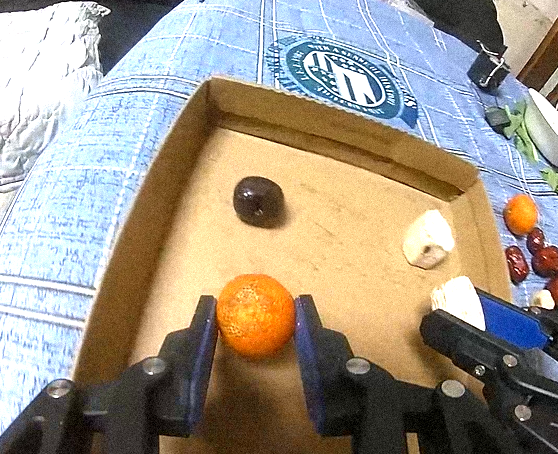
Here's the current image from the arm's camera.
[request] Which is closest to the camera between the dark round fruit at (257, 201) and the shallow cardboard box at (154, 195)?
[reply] shallow cardboard box
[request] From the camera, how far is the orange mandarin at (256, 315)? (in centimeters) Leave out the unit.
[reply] 10.3
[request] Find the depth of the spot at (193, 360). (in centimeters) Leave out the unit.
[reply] 8.3
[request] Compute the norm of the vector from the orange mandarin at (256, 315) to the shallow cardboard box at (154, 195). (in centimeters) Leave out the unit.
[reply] 6.7
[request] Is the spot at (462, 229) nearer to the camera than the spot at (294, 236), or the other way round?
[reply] spot at (294, 236)
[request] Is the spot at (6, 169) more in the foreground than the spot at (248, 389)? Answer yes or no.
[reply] no
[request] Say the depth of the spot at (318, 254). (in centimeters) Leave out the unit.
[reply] 16.6
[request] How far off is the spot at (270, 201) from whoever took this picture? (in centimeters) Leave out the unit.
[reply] 15.5
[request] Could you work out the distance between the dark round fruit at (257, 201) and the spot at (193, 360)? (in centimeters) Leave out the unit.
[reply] 8.7
